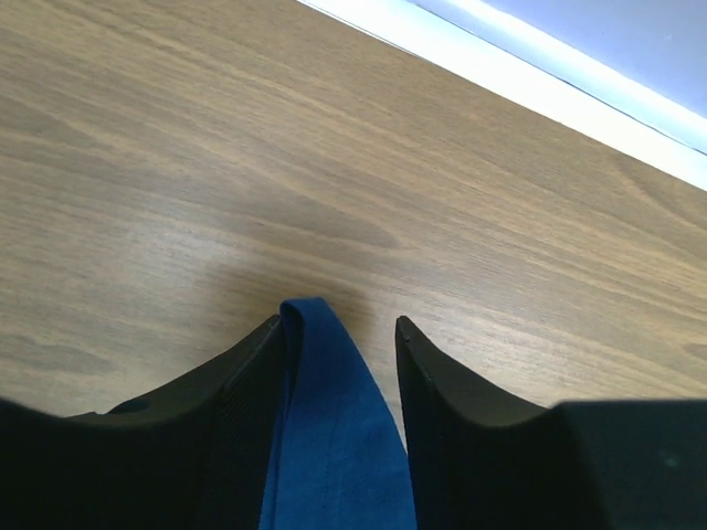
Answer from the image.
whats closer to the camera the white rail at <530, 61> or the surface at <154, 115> The surface at <154, 115>.
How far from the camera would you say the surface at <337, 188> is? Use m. 0.164 m.
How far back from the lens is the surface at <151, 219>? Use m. 0.153 m.
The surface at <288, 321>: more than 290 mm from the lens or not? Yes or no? No.
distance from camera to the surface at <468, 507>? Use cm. 6.3 cm.
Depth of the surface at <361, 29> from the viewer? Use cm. 16.3 cm.
